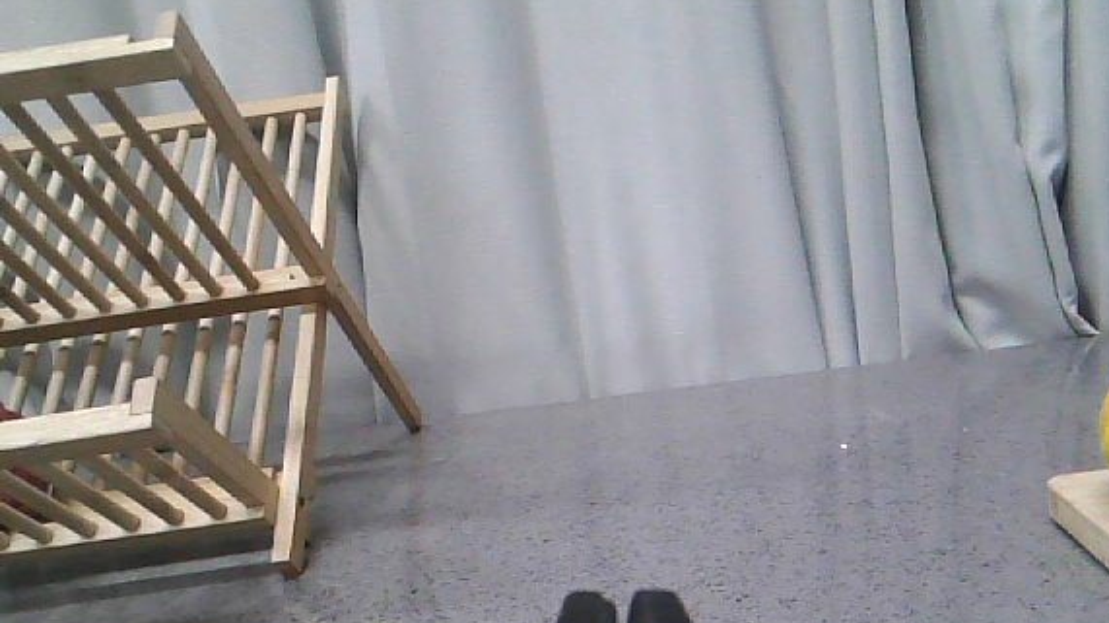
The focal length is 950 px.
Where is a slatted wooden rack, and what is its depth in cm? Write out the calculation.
Pixel: (166, 233)
Edge pixels: (209, 65), (209, 544)
Span in the image = 544 - 65 = 479 px
Actual span ~ 24.2 cm
Depth = focal length * actual span / span in the image = 950 * 24.2 / 479 = 48.0 cm
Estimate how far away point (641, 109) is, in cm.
74.9
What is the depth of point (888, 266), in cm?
74.8
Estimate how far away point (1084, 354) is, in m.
0.70
